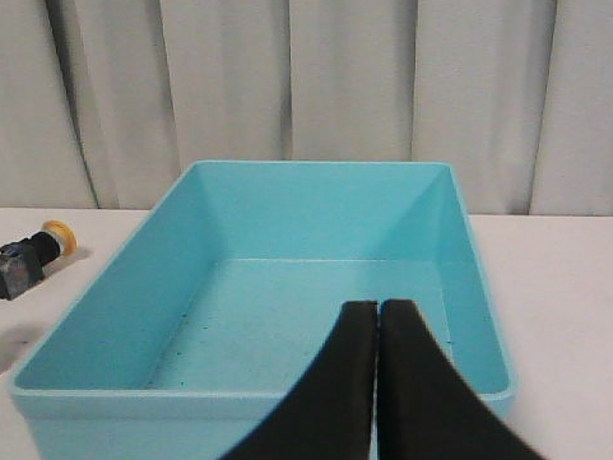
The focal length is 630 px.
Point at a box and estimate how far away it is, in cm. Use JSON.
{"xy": [128, 407], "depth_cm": 28.5}
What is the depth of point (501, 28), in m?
0.605
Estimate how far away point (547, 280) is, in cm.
57.5
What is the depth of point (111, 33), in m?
0.615
